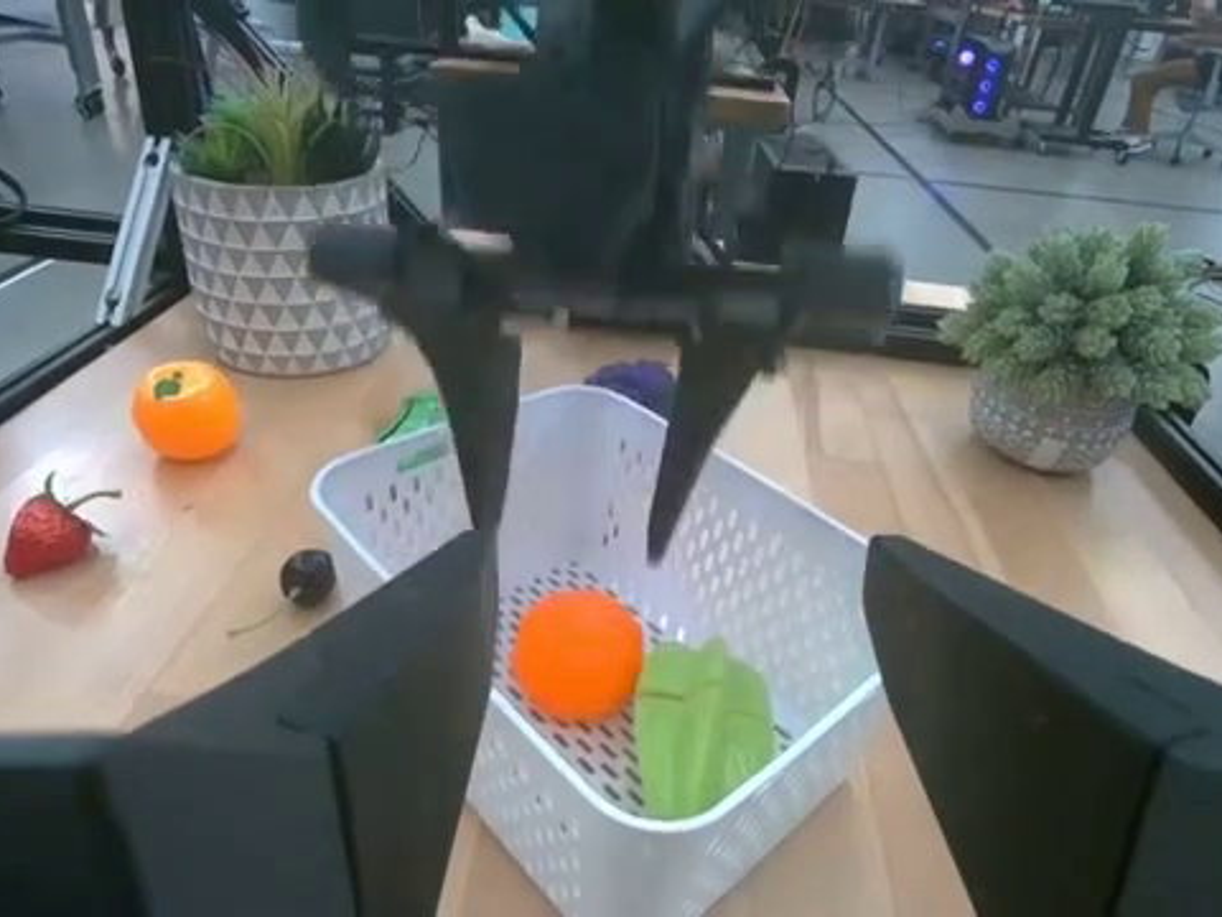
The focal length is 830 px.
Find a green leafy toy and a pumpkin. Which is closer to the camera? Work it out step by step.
Green leafy toy: pixel (706, 727), depth ~ 27.9 cm
Pumpkin: pixel (184, 403), depth ~ 43.5 cm
Compare the depths: 27.9 < 43.5
Closer to the camera: green leafy toy
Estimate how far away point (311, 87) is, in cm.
51.0
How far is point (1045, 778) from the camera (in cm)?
7.1
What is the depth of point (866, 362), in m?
0.647
